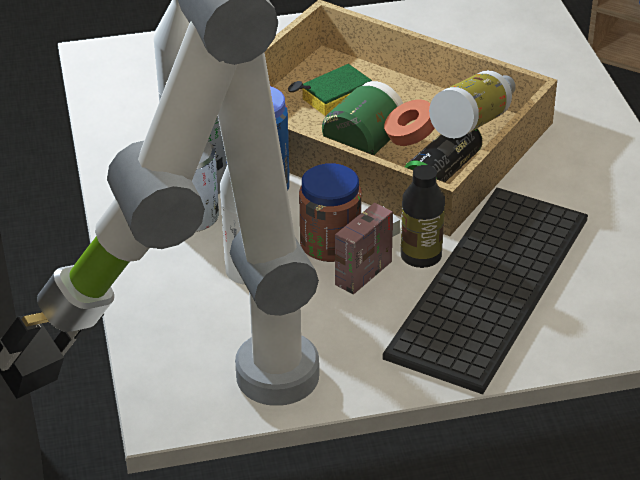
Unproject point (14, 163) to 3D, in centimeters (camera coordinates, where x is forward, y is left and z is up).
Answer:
(365.2, 72.2, 18.1)

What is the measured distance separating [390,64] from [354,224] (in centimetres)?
47.3

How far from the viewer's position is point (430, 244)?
195.8cm

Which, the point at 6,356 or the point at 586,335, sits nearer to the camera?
the point at 6,356

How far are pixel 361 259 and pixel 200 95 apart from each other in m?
0.50

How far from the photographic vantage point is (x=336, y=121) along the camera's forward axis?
210.5 cm

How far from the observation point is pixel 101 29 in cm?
409.7

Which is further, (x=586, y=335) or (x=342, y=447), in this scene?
(x=342, y=447)

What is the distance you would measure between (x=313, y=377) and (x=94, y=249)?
1.186 ft

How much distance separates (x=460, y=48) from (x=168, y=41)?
0.49 metres

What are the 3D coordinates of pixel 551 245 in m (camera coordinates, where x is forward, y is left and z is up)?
(1.986, -0.297, -0.007)

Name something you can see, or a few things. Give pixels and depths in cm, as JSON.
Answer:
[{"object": "box", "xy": [363, 248], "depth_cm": 191.2}, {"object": "bottle", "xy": [422, 219], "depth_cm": 193.0}]

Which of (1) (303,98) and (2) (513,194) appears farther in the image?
(1) (303,98)

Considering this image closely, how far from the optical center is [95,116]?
7.353 ft

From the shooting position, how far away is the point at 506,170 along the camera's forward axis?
212.3cm

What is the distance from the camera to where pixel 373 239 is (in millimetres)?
1924

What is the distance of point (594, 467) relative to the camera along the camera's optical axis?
2.92 meters

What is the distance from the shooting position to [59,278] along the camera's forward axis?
1577mm
